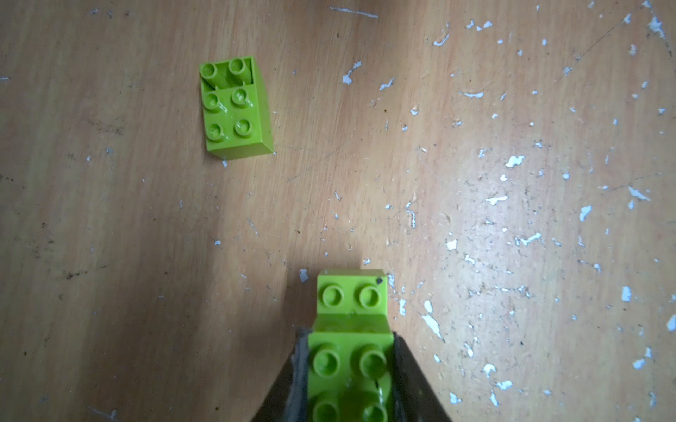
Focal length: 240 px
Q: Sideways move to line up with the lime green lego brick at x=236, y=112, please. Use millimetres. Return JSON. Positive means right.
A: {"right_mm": -59}
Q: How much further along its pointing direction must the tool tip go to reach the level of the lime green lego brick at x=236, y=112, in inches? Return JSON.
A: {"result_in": 2.9}
